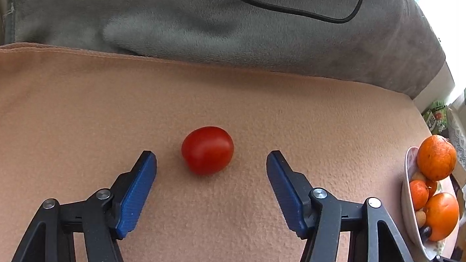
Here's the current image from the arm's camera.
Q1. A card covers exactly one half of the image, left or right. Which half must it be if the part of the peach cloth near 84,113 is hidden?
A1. left

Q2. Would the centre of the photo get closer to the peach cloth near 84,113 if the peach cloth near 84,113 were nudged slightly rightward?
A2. yes

